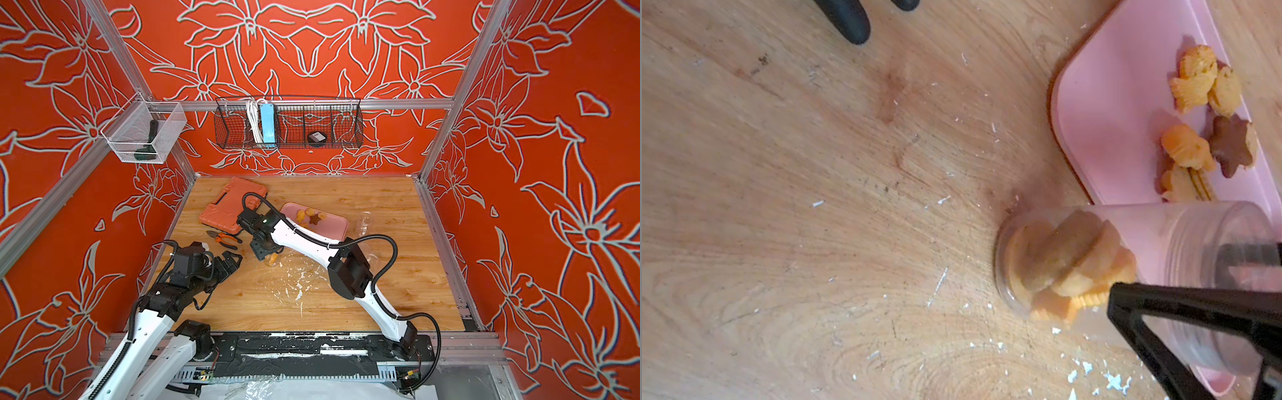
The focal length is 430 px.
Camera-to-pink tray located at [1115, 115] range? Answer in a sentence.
From where the picture was taken, the pink tray located at [1115, 115] is about 31.8 cm away.

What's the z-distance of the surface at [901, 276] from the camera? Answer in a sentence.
From the viewpoint of this photo, the surface at [901, 276] is 21.8 cm away.

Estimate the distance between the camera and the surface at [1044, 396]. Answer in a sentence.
From where the picture was taken, the surface at [1044, 396] is about 26.8 cm away.

